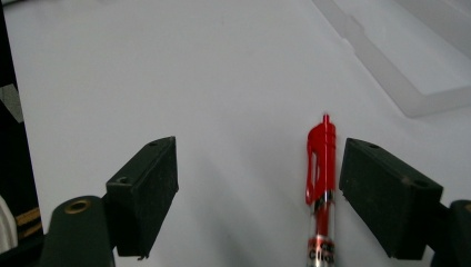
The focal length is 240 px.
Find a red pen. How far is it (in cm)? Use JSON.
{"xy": [321, 137], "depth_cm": 14.5}
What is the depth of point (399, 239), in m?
0.069
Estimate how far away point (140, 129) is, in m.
0.176
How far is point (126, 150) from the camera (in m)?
0.166
